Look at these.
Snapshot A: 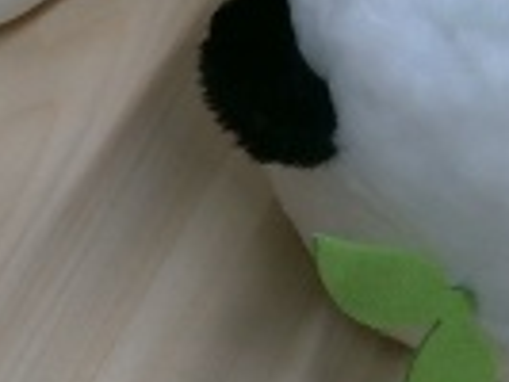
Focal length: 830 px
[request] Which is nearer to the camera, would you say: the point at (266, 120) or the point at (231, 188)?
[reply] Looks like the point at (266, 120).
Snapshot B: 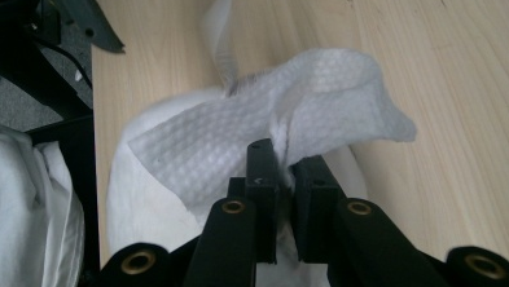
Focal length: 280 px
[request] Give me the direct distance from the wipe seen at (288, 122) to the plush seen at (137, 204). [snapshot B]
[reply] approx 17.0 cm
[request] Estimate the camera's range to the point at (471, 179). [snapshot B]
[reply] Looks like 22.3 cm.
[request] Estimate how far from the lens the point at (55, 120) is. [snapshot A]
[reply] It's roughly 22.1 cm from the lens.
